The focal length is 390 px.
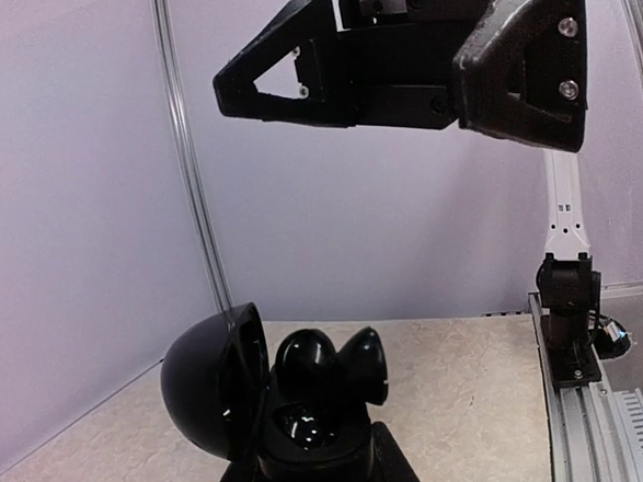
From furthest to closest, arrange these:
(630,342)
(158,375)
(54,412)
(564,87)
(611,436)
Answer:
(158,375) > (54,412) > (630,342) > (611,436) > (564,87)

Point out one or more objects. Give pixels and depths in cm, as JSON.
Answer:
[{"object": "rounded black bud", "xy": [306, 363], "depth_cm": 8.1}]

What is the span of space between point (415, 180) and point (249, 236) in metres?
0.420

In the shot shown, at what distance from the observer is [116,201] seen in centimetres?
72.9

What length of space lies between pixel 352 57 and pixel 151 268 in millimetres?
759

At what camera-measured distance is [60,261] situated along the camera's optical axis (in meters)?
0.597

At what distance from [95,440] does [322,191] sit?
0.646 meters

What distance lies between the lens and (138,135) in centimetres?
79.1

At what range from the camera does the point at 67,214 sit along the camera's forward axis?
0.618 meters

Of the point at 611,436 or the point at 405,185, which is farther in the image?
the point at 405,185

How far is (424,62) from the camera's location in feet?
0.477

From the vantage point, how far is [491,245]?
706 millimetres

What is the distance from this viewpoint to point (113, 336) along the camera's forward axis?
684 millimetres

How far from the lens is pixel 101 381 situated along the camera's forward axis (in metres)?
0.639

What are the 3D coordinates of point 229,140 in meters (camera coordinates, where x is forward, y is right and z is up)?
(0.876, -0.216, 0.237)

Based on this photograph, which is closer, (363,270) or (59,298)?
(59,298)

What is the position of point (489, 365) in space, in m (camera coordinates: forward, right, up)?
(0.513, 0.247, -0.181)

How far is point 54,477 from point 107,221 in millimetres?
498
